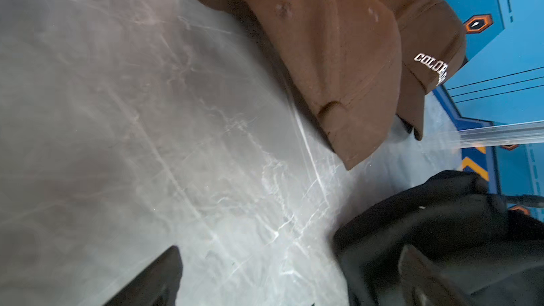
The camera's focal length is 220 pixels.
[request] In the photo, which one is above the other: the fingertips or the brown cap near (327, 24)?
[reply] the brown cap near (327, 24)
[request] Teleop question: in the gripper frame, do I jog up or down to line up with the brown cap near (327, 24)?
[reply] up
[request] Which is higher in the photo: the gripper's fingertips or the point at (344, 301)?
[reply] the gripper's fingertips
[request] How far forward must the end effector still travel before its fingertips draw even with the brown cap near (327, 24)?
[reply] 2.3 inches
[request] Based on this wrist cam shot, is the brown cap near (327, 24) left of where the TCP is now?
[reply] nope
